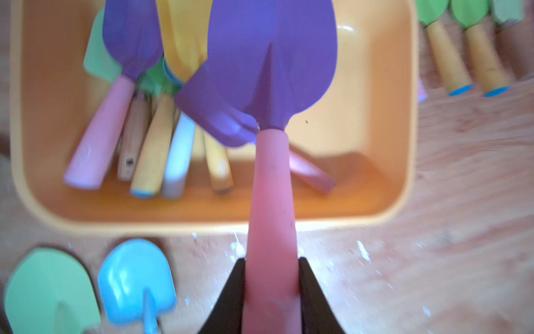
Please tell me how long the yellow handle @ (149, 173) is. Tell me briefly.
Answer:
It's about 10.0 centimeters long.
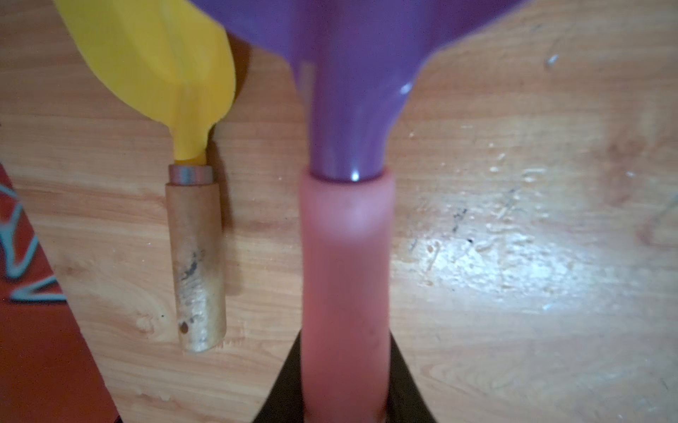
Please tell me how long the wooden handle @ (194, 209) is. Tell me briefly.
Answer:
It's about 7.9 centimeters long.
